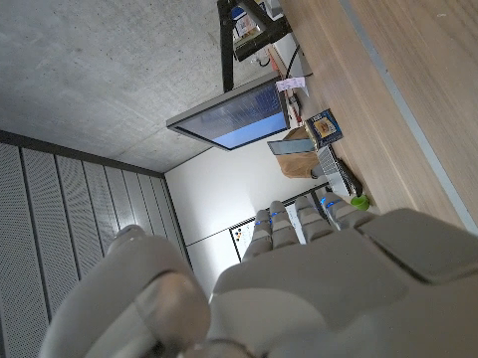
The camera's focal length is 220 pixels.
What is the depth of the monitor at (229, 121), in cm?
81.6
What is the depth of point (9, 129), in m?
1.317
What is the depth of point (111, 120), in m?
1.588
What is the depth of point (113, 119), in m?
1.590
